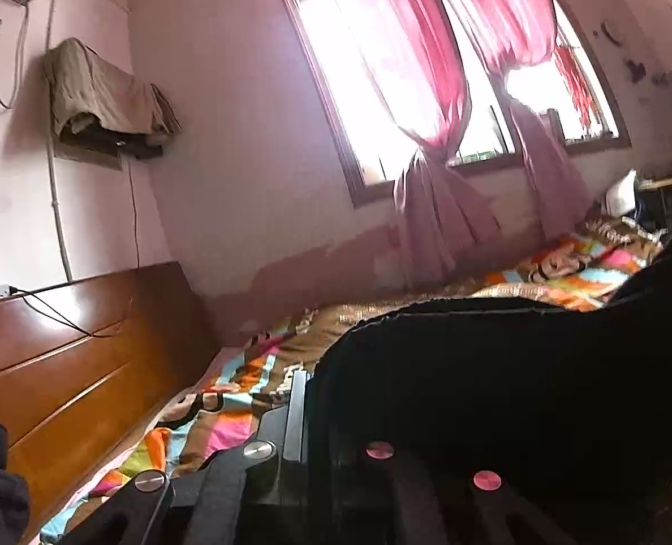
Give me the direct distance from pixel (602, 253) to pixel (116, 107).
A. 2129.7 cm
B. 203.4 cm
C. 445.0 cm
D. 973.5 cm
B
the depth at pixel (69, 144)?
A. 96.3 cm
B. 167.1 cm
A
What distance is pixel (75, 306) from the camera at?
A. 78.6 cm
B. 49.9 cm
A
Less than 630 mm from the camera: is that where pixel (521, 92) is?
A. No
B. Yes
A
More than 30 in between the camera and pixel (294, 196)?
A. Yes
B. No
A
